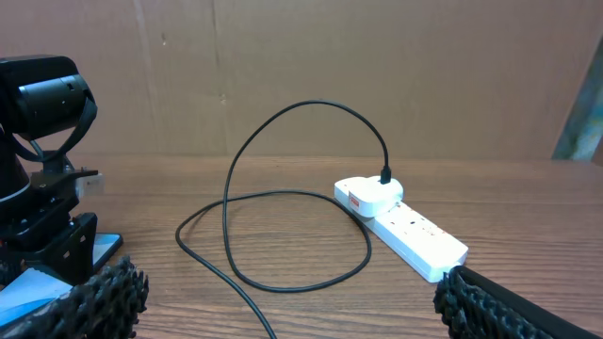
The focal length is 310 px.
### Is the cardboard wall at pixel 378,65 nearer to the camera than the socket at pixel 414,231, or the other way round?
The socket

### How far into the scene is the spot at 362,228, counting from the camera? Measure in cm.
Around 41.1 cm

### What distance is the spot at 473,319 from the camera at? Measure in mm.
Around 82 mm

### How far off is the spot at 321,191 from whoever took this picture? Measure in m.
Around 0.502 m

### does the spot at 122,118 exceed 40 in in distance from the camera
No

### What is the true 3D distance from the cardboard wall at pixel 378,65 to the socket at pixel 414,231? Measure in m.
Around 0.324 m

